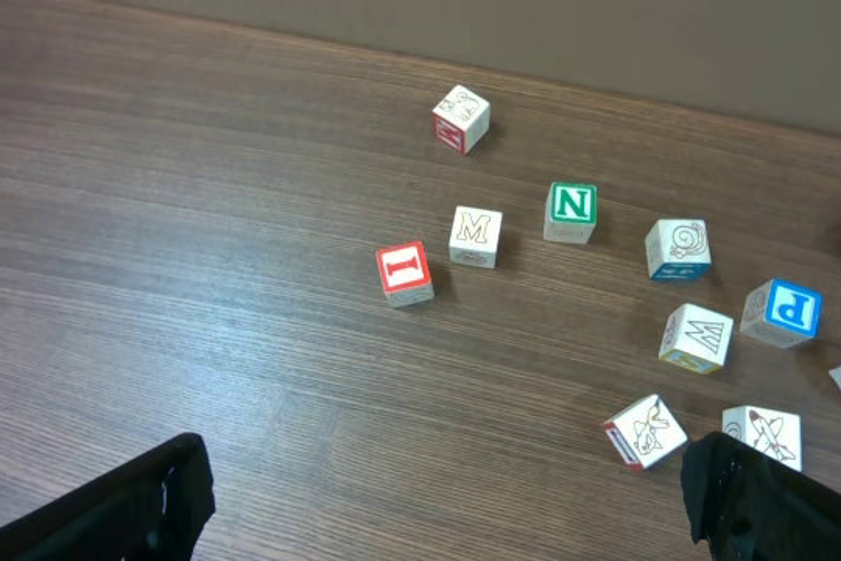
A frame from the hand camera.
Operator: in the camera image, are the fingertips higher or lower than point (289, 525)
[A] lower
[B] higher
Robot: [B] higher
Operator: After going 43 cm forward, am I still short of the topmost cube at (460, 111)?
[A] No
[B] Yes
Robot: [A] No
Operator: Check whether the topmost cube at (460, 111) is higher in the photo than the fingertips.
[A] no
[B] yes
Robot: [B] yes
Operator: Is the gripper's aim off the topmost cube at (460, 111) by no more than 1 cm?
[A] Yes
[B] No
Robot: [B] No
